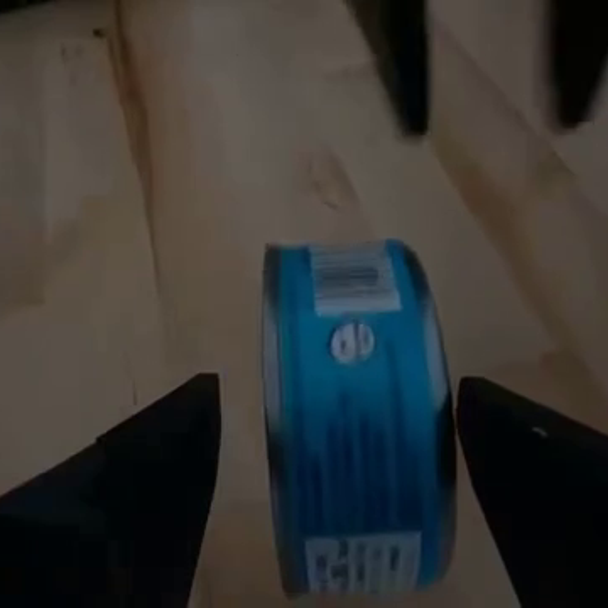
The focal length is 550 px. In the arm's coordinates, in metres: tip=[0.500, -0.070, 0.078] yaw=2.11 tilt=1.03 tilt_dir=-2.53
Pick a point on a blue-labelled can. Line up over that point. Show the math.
Blue-labelled can: at (353, 360)
Spot straight below the gripper: (349, 404)
Gap right in the picture ~ 0.001 m
Gap up in the picture ~ -0.003 m
Picture right, in the arm's axes = (cos(yaw), sin(yaw)) = (cos(2.11), sin(2.11)) = (-0.513, 0.858)
Picture up, in the arm's axes = (-sin(yaw), cos(yaw)) = (-0.858, -0.513)
Move = gap right * picture right + gap up * picture up = 0.001 * (-0.513, 0.858) + (-0.003) * (-0.858, -0.513) = (0.002, 0.002) m
New position = tip + move = (0.500, -0.070) + (0.002, 0.002) = (0.502, -0.068) m
Distance to move = sqrt(0.002**2 + 0.002**2) = 0.003 m
Lined up to begin with (within 0.02 m)? 0.003 < 0.02, so yes
